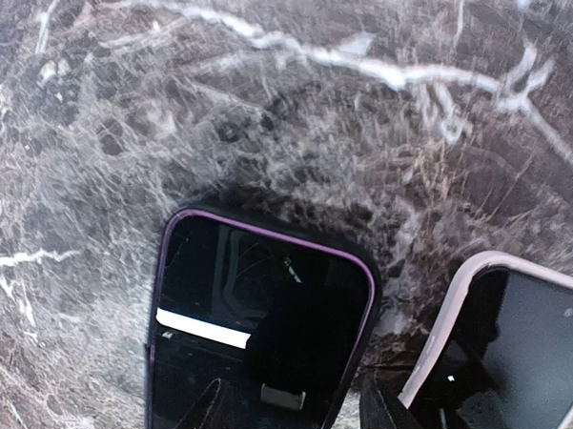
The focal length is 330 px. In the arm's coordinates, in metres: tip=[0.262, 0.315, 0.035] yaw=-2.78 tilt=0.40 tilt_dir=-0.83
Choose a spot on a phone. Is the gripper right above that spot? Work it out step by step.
Phone: pixel (516, 348)
Going straight down, the gripper lands at: (302, 379)
Gap right in the image ≈ 0.074 m
Gap up in the image ≈ 0.012 m
Image right, in the arm's axes = (cos(yaw), sin(yaw)) = (cos(-2.78), sin(-2.78)) = (-0.935, -0.354)
Image up, in the arm's axes = (-sin(yaw), cos(yaw)) = (0.354, -0.935)
Move = gap right × image right + gap up × image up = 0.074 × (-0.935, -0.354) + 0.012 × (0.354, -0.935) = (-0.065, -0.037) m
Goal = tip + move = (0.262, 0.315) + (-0.065, -0.037) = (0.197, 0.278) m
Length of the move = √((-0.065)² + (-0.037)²) = 0.075 m
Lined up (within 0.02 m)? 0.075 ≥ 0.02, so no
